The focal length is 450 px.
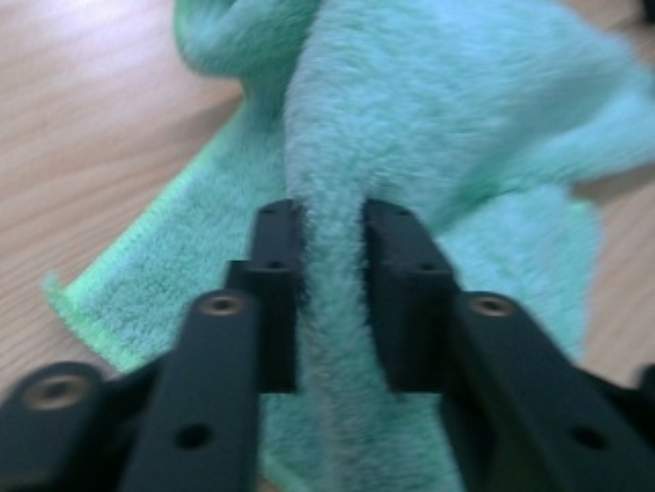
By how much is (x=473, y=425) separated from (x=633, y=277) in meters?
0.12

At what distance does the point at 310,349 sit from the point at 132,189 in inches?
3.74

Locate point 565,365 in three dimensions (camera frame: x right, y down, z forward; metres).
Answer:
(0.032, 0.016, 0.062)

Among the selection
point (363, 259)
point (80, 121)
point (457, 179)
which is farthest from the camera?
point (80, 121)

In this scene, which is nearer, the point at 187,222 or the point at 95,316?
the point at 95,316

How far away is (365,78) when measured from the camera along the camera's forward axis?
11.9 cm

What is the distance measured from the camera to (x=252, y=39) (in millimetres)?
141

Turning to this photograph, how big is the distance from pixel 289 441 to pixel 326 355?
0.03m

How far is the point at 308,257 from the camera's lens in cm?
10.2

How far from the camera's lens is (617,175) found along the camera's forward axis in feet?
0.59

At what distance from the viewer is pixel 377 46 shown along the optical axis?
0.12 m

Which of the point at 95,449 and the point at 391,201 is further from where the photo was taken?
the point at 391,201

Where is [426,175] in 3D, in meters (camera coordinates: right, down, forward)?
(0.028, -0.020, 0.127)

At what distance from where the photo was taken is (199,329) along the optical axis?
69 mm

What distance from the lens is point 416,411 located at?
0.10 meters

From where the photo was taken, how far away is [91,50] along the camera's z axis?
7.17 inches

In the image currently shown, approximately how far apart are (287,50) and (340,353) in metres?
0.10
